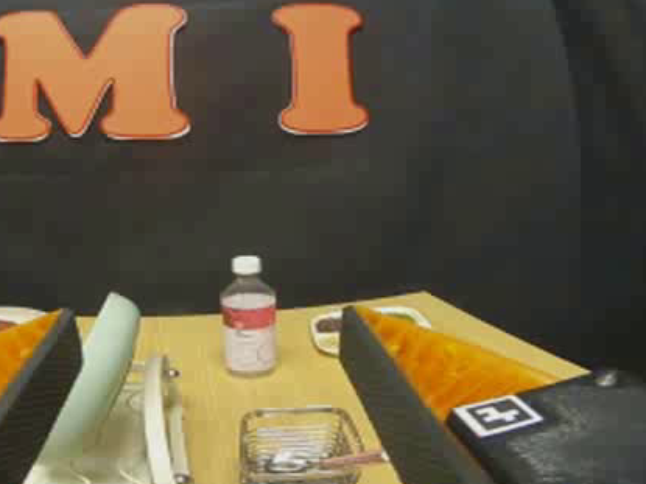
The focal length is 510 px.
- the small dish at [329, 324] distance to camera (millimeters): 783
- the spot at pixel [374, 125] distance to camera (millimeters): 840
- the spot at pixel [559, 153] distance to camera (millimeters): 957
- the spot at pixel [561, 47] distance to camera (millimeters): 928
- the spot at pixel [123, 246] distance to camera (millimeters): 760
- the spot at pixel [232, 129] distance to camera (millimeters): 772
